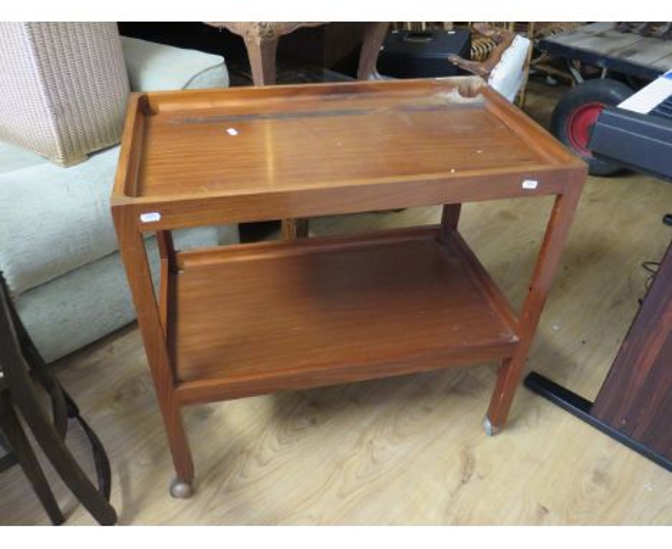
depth reading for the trolley lower shelf near column 329, row 314 = 1.6 m
longest side of the trolley lower shelf near column 329, row 314 = 0.6 m
longest extent of the trolley top shelf near column 332, row 147 = 0.8 m
